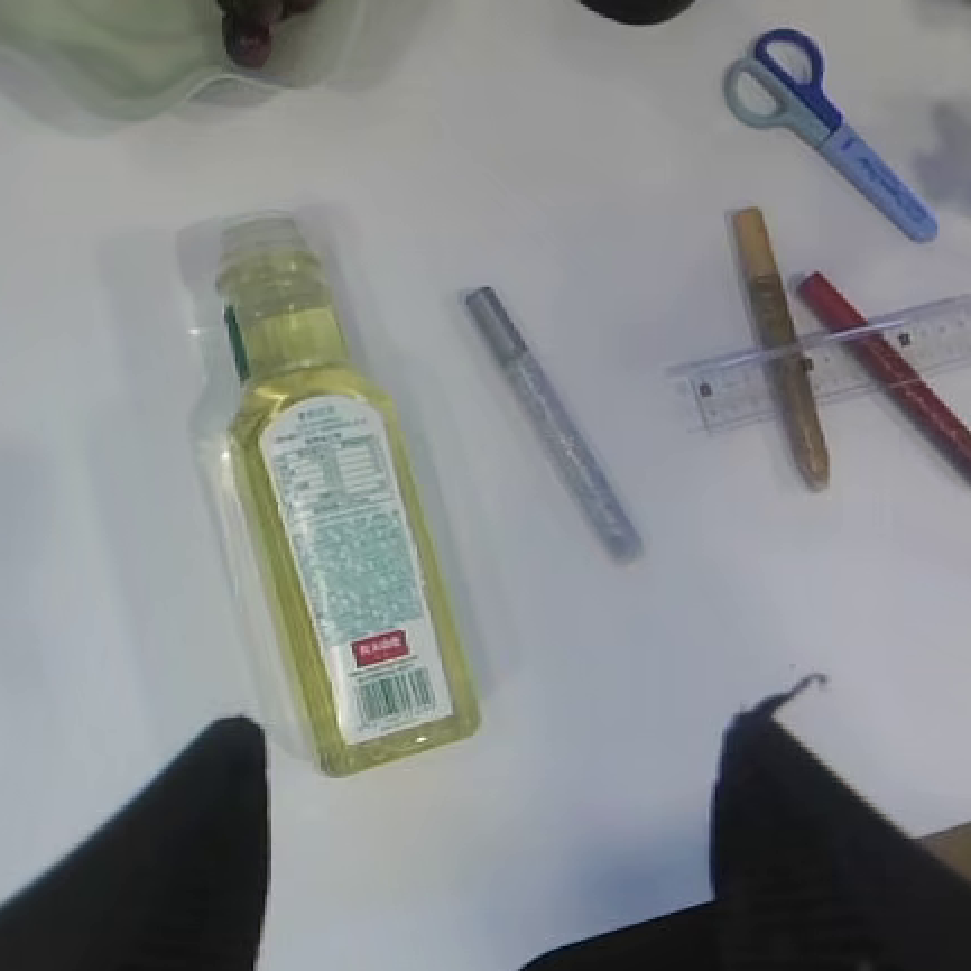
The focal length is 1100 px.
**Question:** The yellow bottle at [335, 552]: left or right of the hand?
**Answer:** left

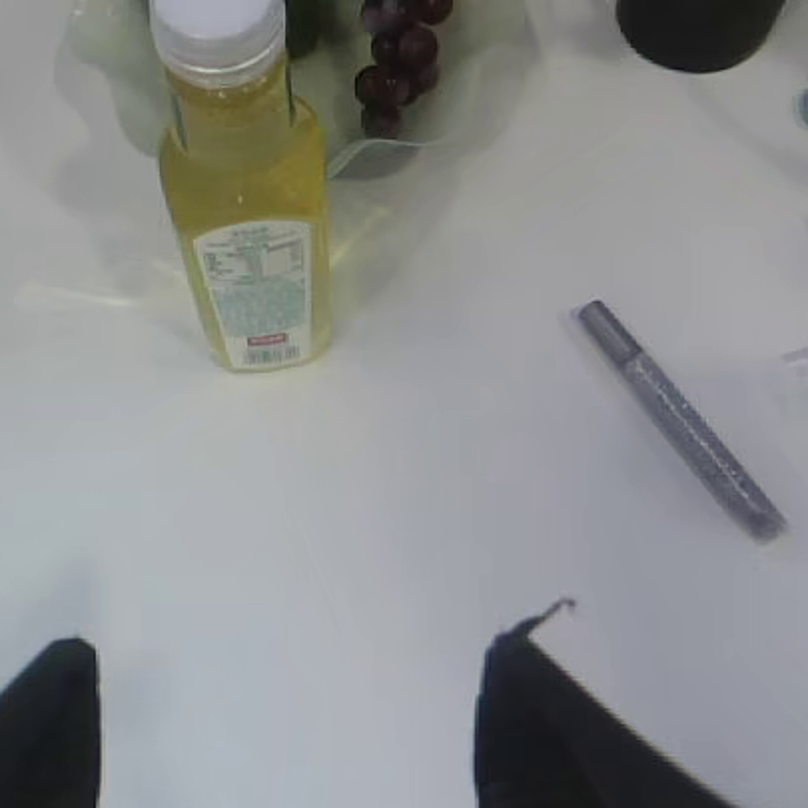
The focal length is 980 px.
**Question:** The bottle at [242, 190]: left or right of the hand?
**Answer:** left

